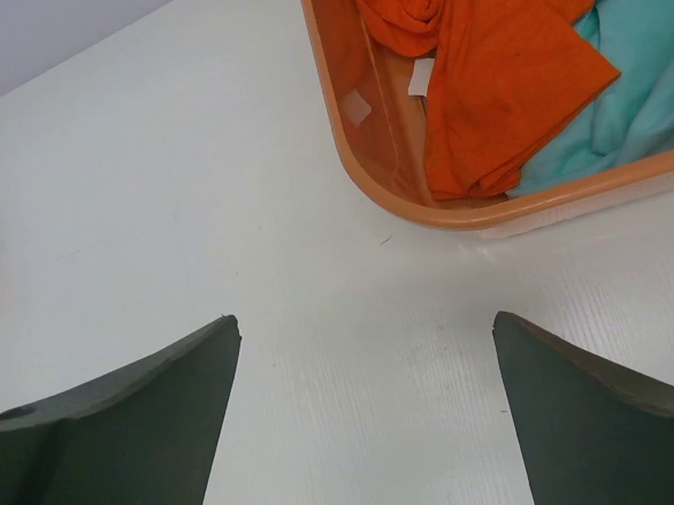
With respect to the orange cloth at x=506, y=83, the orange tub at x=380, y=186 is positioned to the left in the frame.
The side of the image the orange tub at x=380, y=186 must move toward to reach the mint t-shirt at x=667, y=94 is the right.
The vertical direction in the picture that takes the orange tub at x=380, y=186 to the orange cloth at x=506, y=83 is up.
